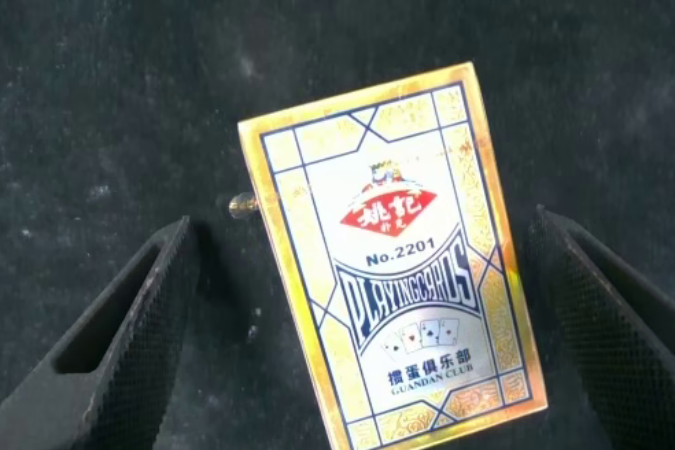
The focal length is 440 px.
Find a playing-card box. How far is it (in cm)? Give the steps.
Position in the image: (371, 159)
Edge pixels: (353, 92), (451, 438)
Apparent size = sqrt((451 - 353)^2 + (438 - 92)^2) = 360 px
Real size: about 9.7 cm
Depth = focal length * real size / apparent size = 440 * 9.7 / 360 = 11.9 cm
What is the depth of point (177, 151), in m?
0.119
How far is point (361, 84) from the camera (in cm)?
12.3
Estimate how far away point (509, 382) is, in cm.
12.4
